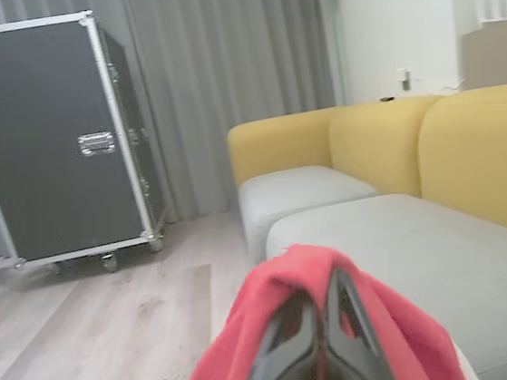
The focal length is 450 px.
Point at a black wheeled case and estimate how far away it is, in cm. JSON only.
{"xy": [36, 146], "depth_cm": 215.6}
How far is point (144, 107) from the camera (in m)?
3.221
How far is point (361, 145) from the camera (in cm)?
216.4
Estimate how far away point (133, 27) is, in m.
3.088
